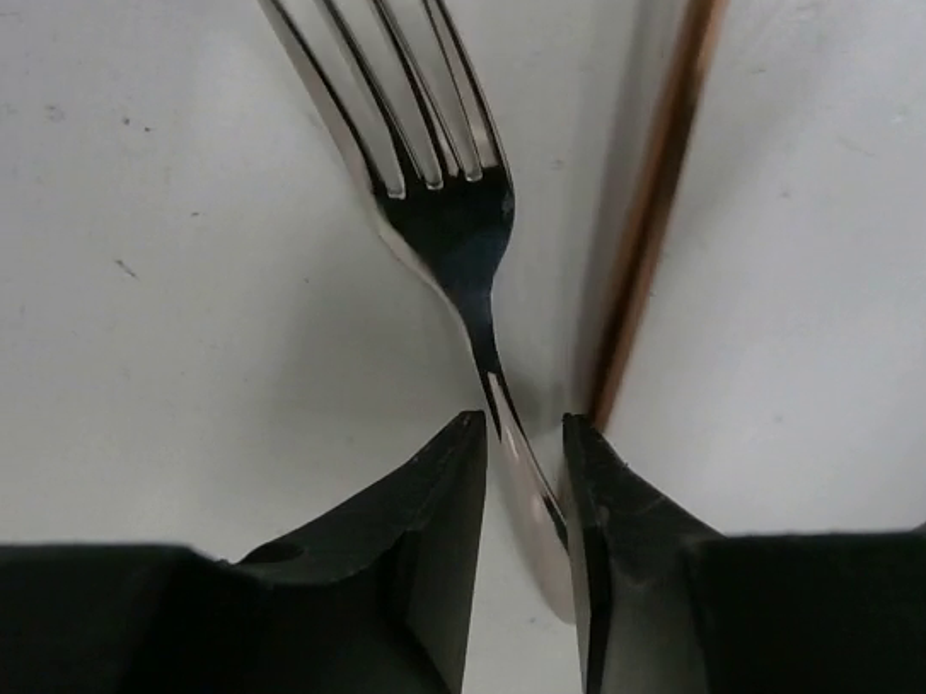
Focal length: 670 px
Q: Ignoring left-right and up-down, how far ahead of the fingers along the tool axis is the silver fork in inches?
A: 0.5 inches.
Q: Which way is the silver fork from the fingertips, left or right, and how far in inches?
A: 0.5 inches left.
